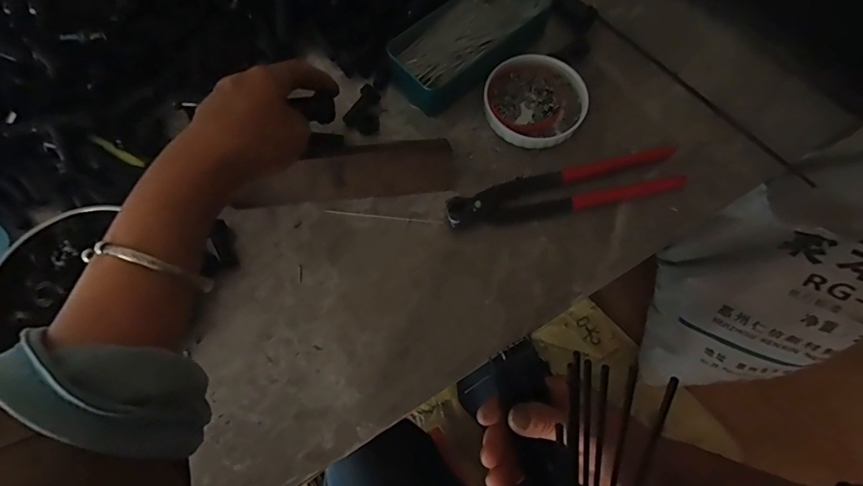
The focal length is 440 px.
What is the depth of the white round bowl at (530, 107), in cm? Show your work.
Edge pixels: (483, 101), (589, 101)
True size across the view ≈ 9.1 cm
Size in pixels = 589 − 483 = 106 px
Depth = focal length × true size / size in pixels = 440 × 9.1 / 106 = 37.8 cm
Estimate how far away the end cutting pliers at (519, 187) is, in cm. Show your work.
Edge pixels: (451, 227), (681, 176)
True size across the view ≈ 19.4 cm
Size in pixels = √((681 − 451)² + (227 − 176)²) = 236 px
Depth = focal length × true size / size in pixels = 440 × 19.4 / 236 = 36.2 cm
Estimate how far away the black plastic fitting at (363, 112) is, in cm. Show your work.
Edge pixels: (365, 83), (365, 136)
True size across the view ≈ 4.6 cm
Size in pixels = 136 − 83 = 53 px
Depth = focal length × true size / size in pixels = 440 × 4.6 / 53 = 38.2 cm
